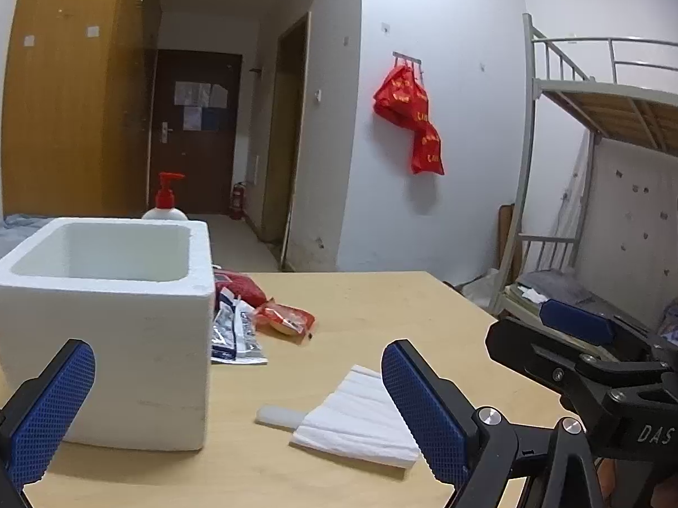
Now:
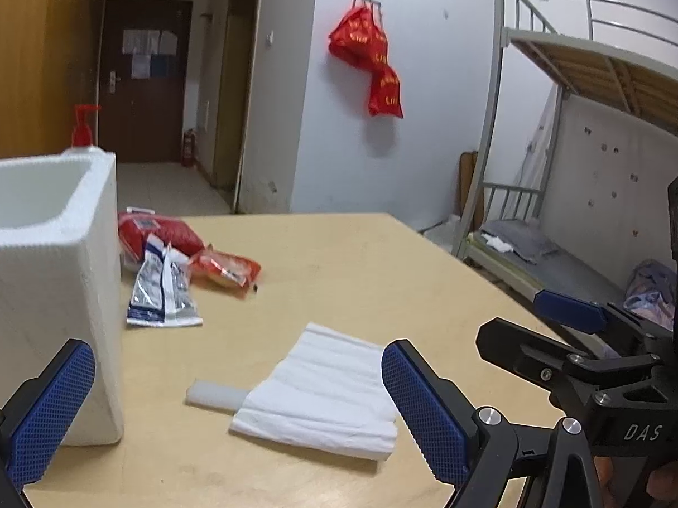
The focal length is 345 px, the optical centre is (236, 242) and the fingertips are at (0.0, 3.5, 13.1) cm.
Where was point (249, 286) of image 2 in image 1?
[305, 334]
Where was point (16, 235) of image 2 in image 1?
[155, 286]
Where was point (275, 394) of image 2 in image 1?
[326, 416]
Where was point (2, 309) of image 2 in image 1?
[141, 339]
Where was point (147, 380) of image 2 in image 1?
[224, 403]
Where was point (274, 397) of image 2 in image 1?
[325, 419]
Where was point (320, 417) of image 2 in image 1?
[361, 433]
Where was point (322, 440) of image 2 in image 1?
[362, 450]
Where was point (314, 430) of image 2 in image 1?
[356, 442]
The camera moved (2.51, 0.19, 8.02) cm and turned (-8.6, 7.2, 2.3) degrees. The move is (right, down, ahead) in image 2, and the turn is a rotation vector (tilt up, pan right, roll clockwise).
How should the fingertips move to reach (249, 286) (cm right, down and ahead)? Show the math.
Same point in image 1: (305, 334)
Lens distortion: too large to triangulate
Estimated depth ≈ 39.9 cm
Right of the camera = (x − centre x) × depth ÷ focal length = (249 − 236) × 39.9 ÷ 345 = 1.5 cm
Down from the camera = (y − centre y) × depth ÷ focal length = (286 − 242) × 39.9 ÷ 345 = 5.1 cm
Offset = (right, down, depth) − fingertips = (1.5, 5.1, 39.9) − (0.0, 3.5, 13.1) = (1.5, 1.6, 26.8) cm
Is that point where the fingertips would close? no
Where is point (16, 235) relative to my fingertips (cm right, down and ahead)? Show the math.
Same point in image 1: (155, 286)
Lens distortion: too large to triangulate
Estimated depth ≈ 13.1 cm
Right of the camera ≈ -9.8 cm
Down from the camera ≈ -0.3 cm
Offset = (right, down, depth) − fingertips = (-9.8, -0.3, 13.1) − (0.0, 3.5, 13.1) = (-9.8, -3.8, 0.0) cm
Is that point where the fingertips would close? no
